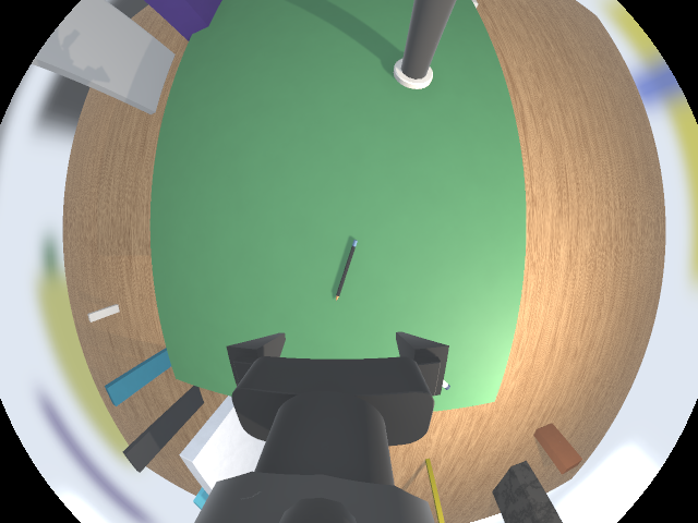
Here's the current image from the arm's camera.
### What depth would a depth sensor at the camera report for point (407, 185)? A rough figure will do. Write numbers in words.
Forty-four centimetres.

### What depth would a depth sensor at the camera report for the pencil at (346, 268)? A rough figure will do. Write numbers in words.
Forty-six centimetres.

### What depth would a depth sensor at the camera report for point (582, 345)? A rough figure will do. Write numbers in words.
One hundred twenty-six centimetres.

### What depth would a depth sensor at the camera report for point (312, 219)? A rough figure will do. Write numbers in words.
Forty-six centimetres.

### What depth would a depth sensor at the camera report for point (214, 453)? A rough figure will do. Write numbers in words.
Seventy-five centimetres.

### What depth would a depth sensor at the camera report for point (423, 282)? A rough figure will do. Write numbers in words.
Forty-six centimetres.

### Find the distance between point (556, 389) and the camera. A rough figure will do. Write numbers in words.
One hundred thirty-two centimetres.

